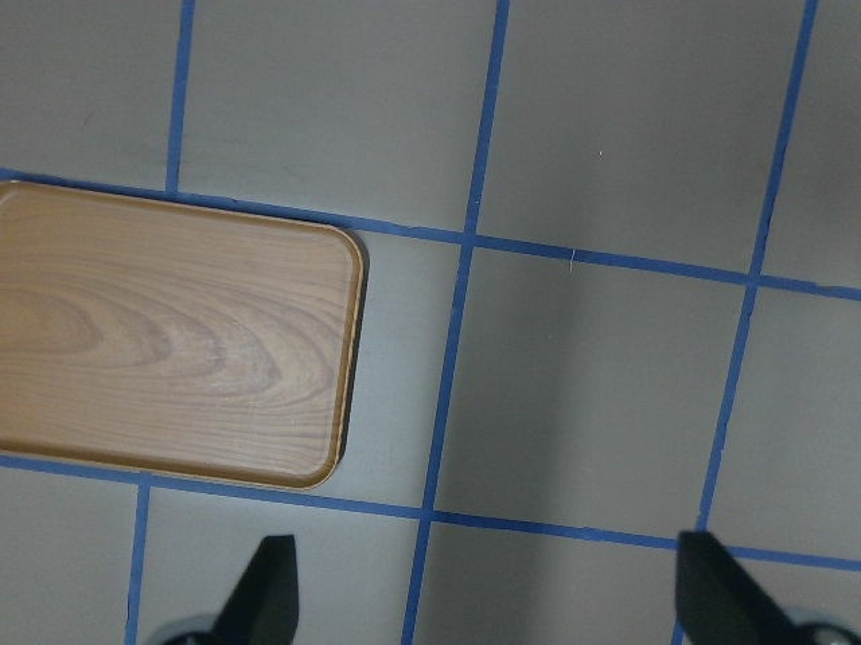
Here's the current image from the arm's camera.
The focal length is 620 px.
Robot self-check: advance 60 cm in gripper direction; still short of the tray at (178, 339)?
No.
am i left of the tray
No.
